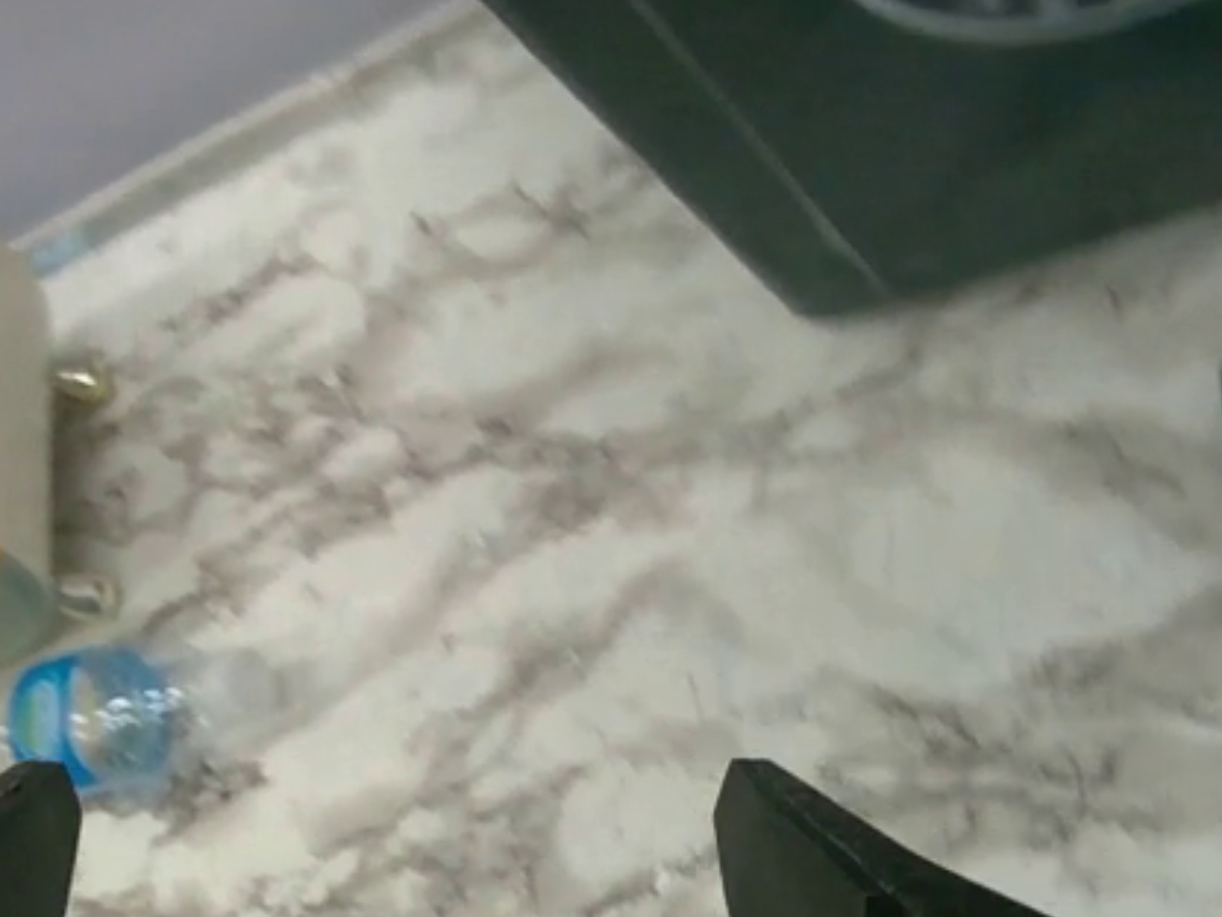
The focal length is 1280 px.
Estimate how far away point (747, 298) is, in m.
0.48
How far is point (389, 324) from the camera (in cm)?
58.0
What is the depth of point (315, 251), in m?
0.62
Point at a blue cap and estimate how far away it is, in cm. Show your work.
Pixel: (107, 718)
Edges: (7, 724), (180, 724)
Size in the image = 180 - 7 = 173 px
True size: about 7.5 cm
Distance from the camera = focal length * true size / size in the image = 1280 * 7.5 / 173 = 55.5 cm
